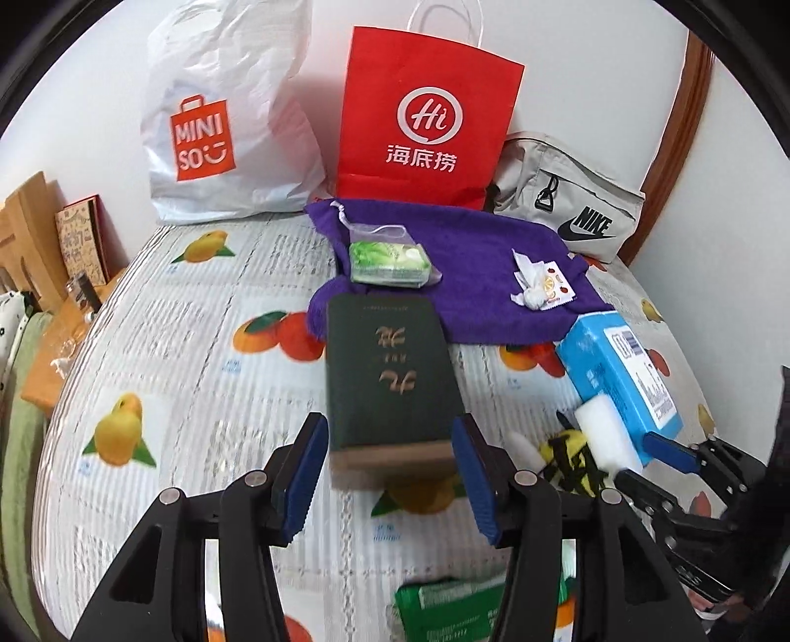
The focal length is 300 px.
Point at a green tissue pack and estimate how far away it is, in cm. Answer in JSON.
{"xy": [390, 262], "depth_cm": 27.9}
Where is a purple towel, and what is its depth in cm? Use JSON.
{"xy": [474, 277], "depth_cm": 34.8}
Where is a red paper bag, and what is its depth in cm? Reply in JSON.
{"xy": [425, 119], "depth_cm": 31.6}
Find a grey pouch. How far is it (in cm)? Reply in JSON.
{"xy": [568, 203], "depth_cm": 39.7}
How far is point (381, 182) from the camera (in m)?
0.393
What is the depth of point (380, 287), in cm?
29.7
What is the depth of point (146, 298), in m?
0.249
